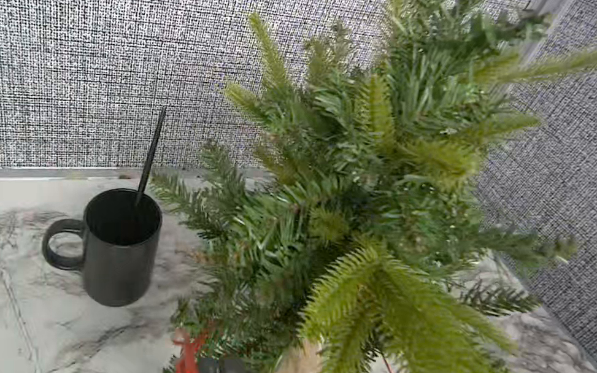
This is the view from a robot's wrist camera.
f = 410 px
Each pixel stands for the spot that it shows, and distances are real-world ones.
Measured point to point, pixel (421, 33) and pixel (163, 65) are 38 centimetres apart.
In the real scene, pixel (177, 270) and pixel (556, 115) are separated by 64 centimetres, point to point.
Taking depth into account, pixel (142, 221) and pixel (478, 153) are 34 centimetres apart.
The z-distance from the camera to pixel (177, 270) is 50 centimetres.
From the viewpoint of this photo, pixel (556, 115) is 75 centimetres away.
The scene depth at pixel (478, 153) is 23 centimetres.
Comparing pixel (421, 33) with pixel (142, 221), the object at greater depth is pixel (142, 221).
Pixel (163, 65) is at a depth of 54 centimetres.
